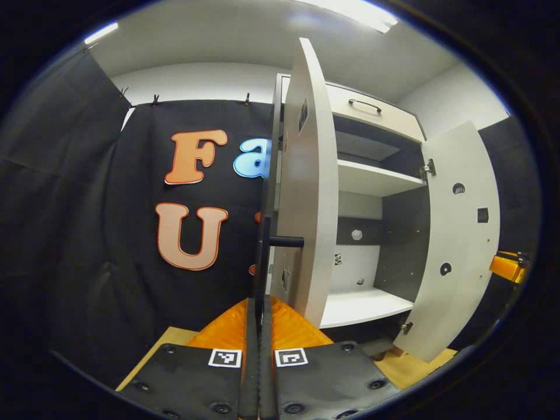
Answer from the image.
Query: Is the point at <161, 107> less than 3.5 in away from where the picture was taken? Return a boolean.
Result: false
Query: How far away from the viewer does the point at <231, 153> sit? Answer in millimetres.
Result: 226 mm
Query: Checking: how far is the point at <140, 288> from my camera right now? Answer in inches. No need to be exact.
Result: 7 in
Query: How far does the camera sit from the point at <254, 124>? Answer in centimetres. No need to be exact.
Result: 24 cm
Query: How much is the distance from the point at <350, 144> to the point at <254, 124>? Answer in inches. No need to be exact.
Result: 5 in
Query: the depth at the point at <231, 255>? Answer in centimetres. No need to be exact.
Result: 21 cm
